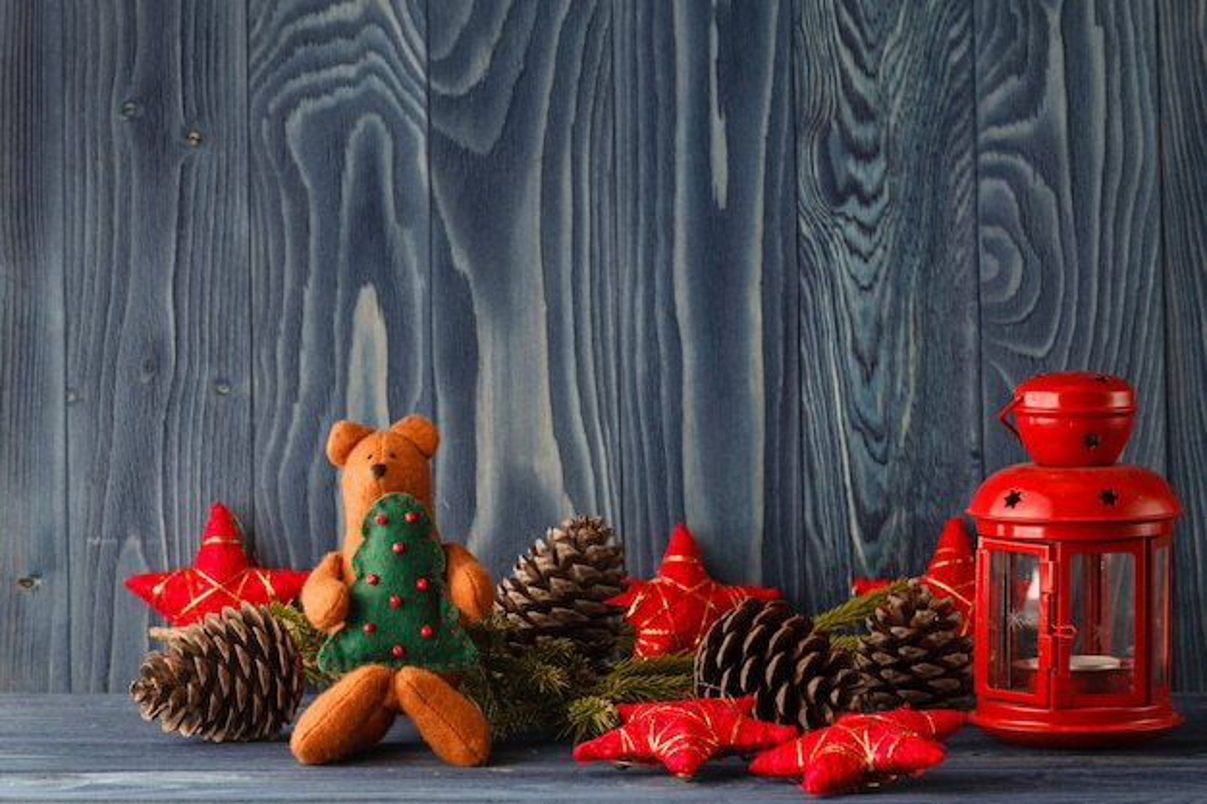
Tell me if the lantern base is beyond 3.3 m from the camera. Answer yes or no. -> no
Straight-line distance, point (525,450) to the red fabric star ornament near (685,733)? -> 0.32 m
Looking at this photo, what's the depth of the teddy bear? -> 1.34 m
what depth is the red lantern at -> 1.35 m
How far from the camera would you say the pine cone near (224,677) is? -> 1.37 m
